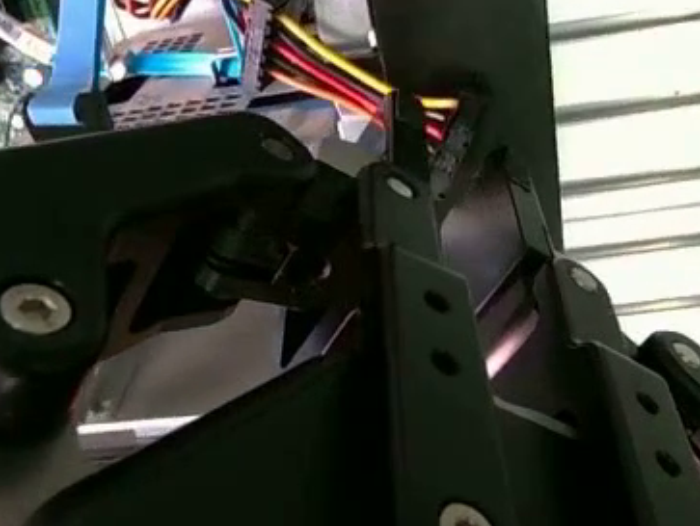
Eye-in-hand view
Say the depth of the point at (247, 151). Give it in mm.
108 millimeters
In the actual world, the point at (531, 370) is how far from the point at (296, 172), in mm?
46 millimeters
Does the point at (296, 172) lie farther from the camera than the point at (585, 203)?
No
Order the point at (8, 343) and the point at (531, 370) by distance to the camera: which is closest?
The point at (8, 343)
Estimate the true distance between the point at (585, 203) and the point at (8, 343). Give it in mm.
348 millimeters
The point at (99, 309) is how far from the camera, in mm?
75 millimeters
How far from the camera would you say the point at (70, 347) is, in mm?
70 millimeters
Give me the direct distance from the point at (70, 347) to the point at (247, 151). Give it in mm.
46 millimeters
